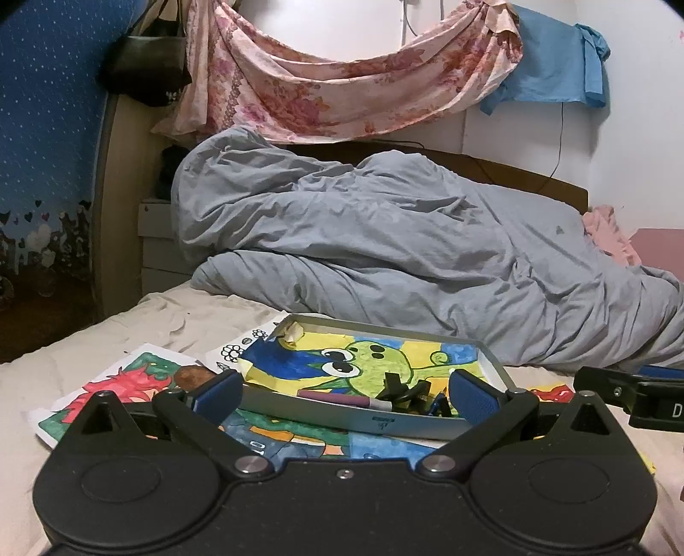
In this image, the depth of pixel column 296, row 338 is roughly 0.553m.
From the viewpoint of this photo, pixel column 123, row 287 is 1.066m away.
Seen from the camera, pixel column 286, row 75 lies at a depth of 1.016m.
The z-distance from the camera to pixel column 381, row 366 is 0.499m.
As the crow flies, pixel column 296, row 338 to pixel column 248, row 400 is 0.216m.
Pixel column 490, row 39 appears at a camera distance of 0.997m.
